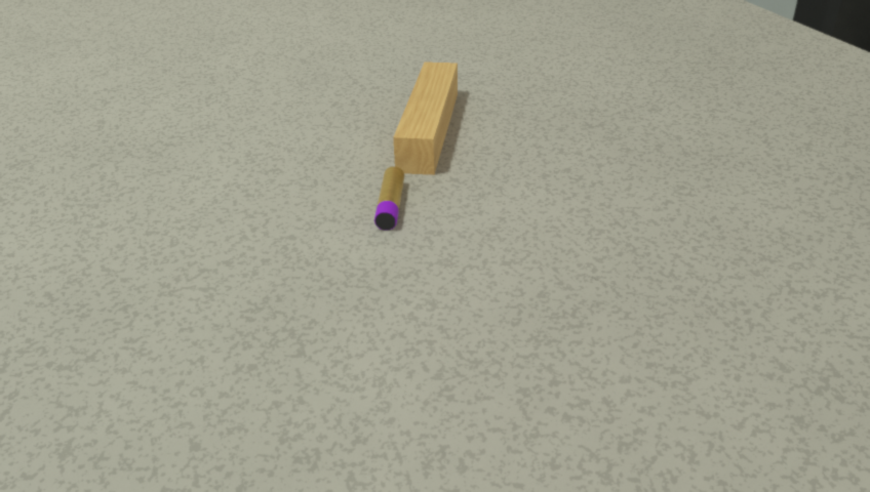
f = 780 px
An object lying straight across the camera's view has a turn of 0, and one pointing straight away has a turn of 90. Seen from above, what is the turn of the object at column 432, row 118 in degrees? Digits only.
82
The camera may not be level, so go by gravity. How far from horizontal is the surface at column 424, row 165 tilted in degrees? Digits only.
90
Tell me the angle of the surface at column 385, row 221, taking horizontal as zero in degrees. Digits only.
90
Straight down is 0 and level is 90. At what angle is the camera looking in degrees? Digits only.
56
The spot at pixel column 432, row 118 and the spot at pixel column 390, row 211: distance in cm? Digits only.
7.9
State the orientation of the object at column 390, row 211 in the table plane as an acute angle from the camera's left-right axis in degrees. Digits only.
87
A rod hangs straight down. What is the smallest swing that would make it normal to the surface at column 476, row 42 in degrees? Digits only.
0
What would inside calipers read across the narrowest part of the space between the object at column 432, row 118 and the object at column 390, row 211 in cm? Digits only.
1.0
